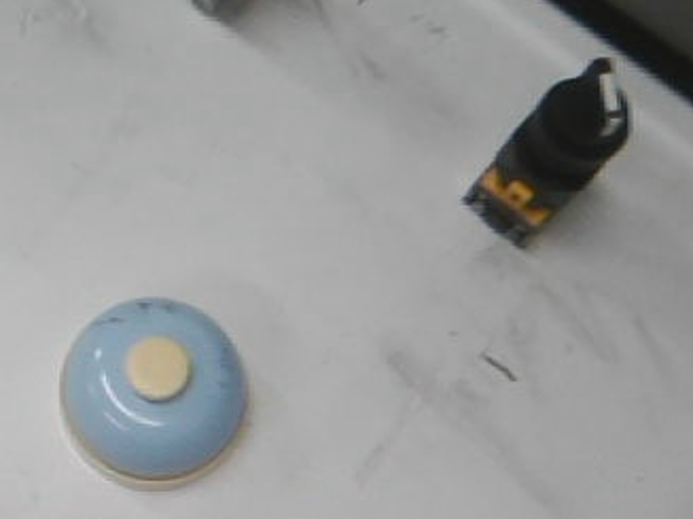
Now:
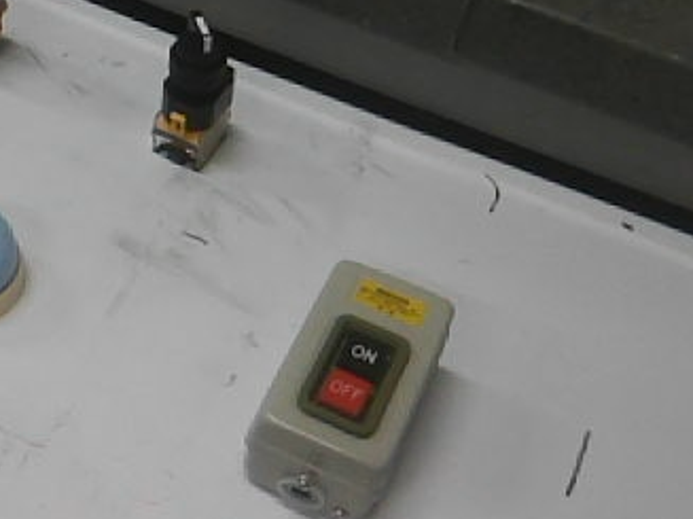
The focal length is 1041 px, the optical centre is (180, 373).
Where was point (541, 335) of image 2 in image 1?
out of view
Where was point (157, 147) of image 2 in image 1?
[472, 198]
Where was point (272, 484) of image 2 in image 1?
out of view
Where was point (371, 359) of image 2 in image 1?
out of view
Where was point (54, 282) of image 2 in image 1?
[289, 414]
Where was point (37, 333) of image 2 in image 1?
[255, 498]
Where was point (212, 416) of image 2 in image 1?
out of view
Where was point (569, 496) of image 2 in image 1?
out of view
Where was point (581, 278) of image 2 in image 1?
out of view
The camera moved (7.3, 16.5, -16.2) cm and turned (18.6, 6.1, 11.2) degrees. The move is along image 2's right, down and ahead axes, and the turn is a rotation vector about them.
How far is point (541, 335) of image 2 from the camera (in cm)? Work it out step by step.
In image 1: out of view, so can't triangulate
Depth by eye ≈ 50.0 cm
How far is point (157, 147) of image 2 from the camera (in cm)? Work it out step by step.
In image 1: (472, 198)
Lens distortion: small
With the camera's turn undone = (472, 198) rotated by (-18.6, -6.1, -11.2) degrees = (348, 496)
Disparity in y = 496 - 147 = 349 px
Pixels from centre = 496 - 373 = 123 px
Depth = (focal length * move down - pixels from centre * move ahead) / disparity = (1041 * 16.5 - 123 * (-16.2)) / 349 = (17176.5 - (-1992.6)) / 349 = 19169.1 / 349 = 54.9 cm
